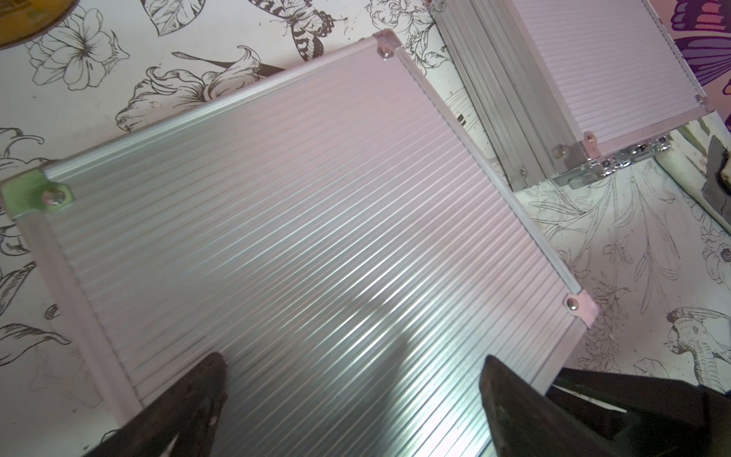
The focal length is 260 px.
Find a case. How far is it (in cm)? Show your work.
Location: (303, 230)
Edge pixels: (93, 376), (521, 206)
Size in pixels = √((521 − 93)² + (376 − 206)²) = 461 px
True size ≈ 21.2 cm
Distance = focal length × true size ÷ size in pixels = 260 × 21.2 ÷ 461 = 12.0 cm
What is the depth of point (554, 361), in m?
0.133
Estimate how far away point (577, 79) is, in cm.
20.6
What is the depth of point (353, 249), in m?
0.123
